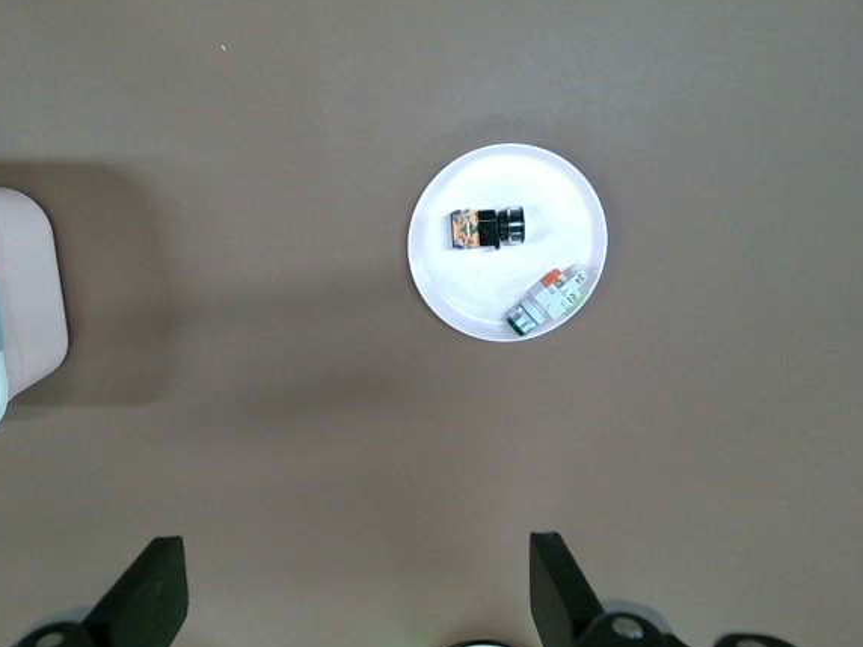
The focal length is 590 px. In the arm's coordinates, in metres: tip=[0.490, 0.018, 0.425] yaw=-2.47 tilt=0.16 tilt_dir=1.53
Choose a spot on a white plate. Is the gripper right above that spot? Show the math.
White plate: at (471, 288)
Where the gripper would land: (426, 292)
Error right in the image: about 0.044 m
Error up in the image: about 0.002 m
Image right, in the arm's axes = (cos(yaw), sin(yaw)) = (cos(-2.47), sin(-2.47)) = (-0.783, -0.622)
Image up, in the arm's axes = (-sin(yaw), cos(yaw)) = (0.622, -0.783)
Move = error right * image right + error up * image up = 0.044 * (-0.783, -0.622) + 0.002 * (0.622, -0.783) = (-0.033, -0.029) m
Goal = tip + move = (0.490, 0.018) + (-0.033, -0.029) = (0.457, -0.011) m
Distance to move = sqrt((-0.033)^2 + (-0.029)^2) = 0.044 m
Lined up (within 0.02 m)? 0.044 >= 0.02, so no
